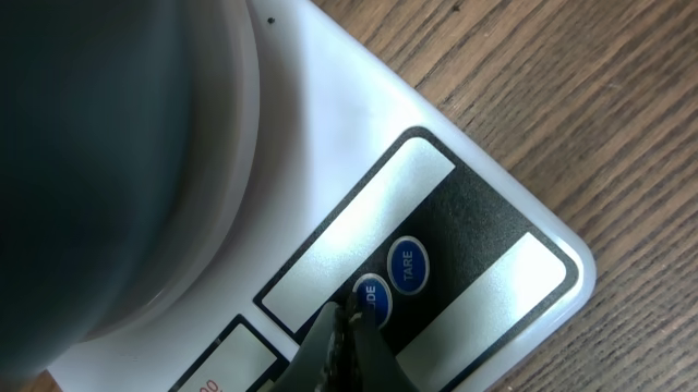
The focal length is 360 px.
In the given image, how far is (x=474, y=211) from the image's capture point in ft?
0.291

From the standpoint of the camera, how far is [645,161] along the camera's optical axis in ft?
0.311

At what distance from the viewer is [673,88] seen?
0.305 feet

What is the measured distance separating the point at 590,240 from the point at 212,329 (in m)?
0.112

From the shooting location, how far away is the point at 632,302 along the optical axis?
96 millimetres

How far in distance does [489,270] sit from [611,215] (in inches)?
1.57

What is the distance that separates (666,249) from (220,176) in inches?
4.71

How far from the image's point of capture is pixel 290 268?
0.100 meters

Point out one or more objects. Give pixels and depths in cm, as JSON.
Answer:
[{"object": "scale", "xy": [327, 120], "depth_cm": 9.6}]

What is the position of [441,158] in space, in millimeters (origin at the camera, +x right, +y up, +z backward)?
(23, 10, -89)

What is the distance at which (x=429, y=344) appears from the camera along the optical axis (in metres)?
0.094

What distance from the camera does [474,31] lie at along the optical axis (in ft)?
0.349

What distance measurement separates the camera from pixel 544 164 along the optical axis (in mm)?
101

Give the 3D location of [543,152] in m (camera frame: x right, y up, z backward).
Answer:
(0.056, 0.013, -0.101)

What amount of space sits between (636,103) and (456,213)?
0.194ft
